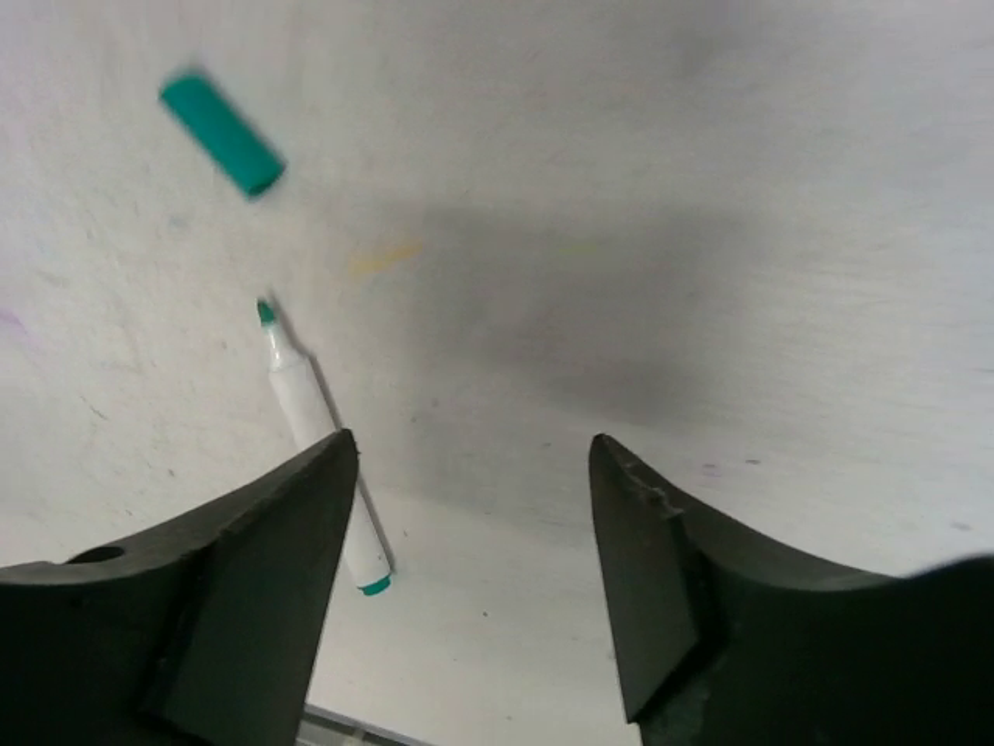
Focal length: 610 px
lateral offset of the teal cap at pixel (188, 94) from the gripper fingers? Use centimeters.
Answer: Left: 6.8 cm
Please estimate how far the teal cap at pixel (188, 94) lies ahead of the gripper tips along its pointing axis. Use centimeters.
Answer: 6.3 cm
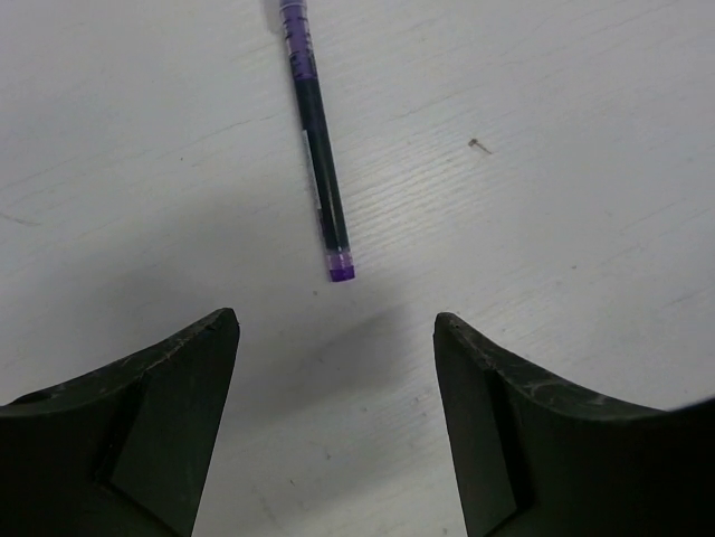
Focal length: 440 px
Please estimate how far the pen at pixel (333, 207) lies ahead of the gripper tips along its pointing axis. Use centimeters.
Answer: 4.2 cm
